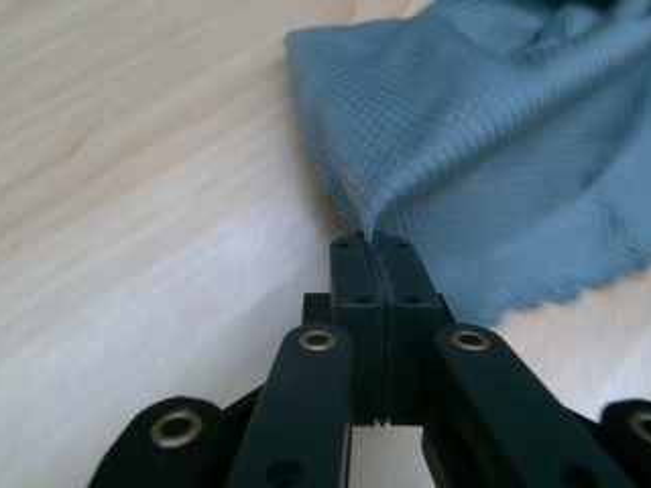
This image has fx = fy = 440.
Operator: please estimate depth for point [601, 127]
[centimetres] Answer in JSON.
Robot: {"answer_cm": 16.6}
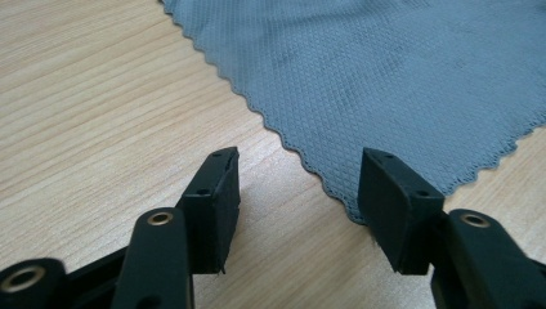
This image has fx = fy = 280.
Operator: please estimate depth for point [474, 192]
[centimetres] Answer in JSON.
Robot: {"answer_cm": 11.3}
